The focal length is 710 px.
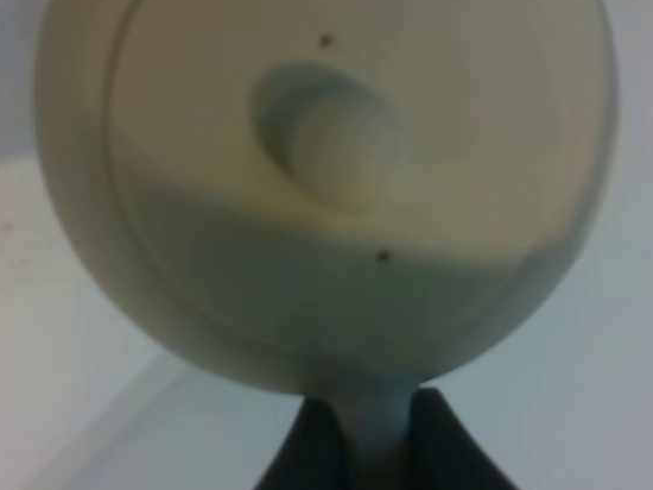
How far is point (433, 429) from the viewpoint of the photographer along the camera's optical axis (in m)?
0.099

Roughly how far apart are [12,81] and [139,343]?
0.743 feet

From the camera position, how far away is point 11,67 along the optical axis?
0.545 ft

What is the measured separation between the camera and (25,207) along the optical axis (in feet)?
0.694

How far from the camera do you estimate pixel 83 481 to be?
45.2cm

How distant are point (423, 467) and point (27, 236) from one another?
0.556 feet

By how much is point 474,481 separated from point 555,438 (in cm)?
35.5

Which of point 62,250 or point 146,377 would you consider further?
point 146,377

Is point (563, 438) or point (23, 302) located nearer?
point (23, 302)

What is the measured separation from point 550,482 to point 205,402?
8.29 inches

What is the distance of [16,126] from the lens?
183mm

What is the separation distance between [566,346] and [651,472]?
83 mm

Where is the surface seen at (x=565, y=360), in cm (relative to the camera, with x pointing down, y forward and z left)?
(6.5, 40.5, -13.5)

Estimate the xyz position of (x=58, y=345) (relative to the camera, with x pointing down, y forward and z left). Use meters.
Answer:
(0.042, 0.301, 0.111)

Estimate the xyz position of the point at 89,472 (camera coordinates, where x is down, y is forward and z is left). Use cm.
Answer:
(14.1, 45.0, 14.7)

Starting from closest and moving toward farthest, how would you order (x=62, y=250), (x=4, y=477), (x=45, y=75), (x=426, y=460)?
(x=426, y=460)
(x=45, y=75)
(x=62, y=250)
(x=4, y=477)

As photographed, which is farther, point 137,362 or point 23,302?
point 137,362

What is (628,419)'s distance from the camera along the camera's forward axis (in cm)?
40.0

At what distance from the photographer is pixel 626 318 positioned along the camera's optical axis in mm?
394

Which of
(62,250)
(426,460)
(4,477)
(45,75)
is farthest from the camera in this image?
(4,477)

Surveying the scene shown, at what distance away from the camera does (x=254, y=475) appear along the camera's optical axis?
43.7 cm

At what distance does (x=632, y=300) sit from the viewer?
0.393 meters
